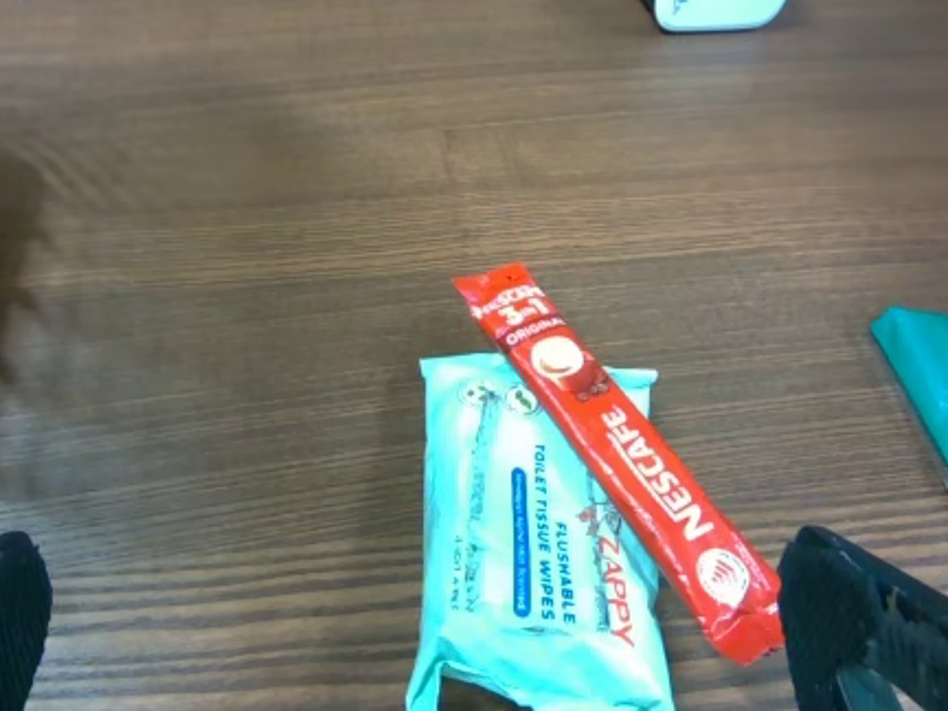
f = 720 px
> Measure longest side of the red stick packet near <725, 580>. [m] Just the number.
0.150
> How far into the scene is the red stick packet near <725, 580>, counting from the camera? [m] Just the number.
0.198
